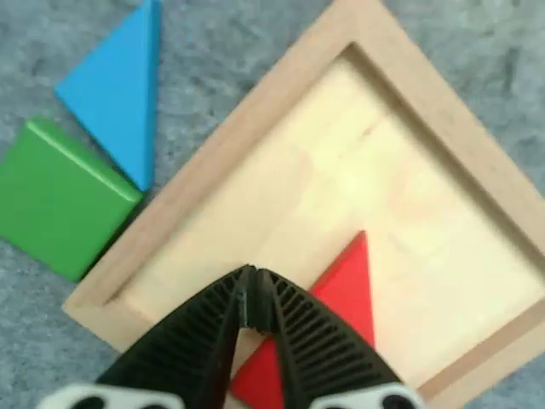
- What's the length of the vector from the red triangle at (345, 285) to the surface at (138, 215)?
- 0.064 meters.
- Camera-to-red triangle at (345, 285) range?
- 0.110 meters.
- Say the depth of the surface at (171, 89).
- 0.104 meters.
- How far does the camera sit from the surface at (302, 283)?
- 0.120 meters.
- Between the surface at (133, 65) and the surface at (171, 89), what's the distance?
- 0.012 meters.
- Guess how far the surface at (138, 215) is from the lens.
- 0.114 meters.
- the depth at the surface at (425, 175)?
- 0.107 meters.
- depth from camera for the surface at (133, 65)
- 0.094 meters.
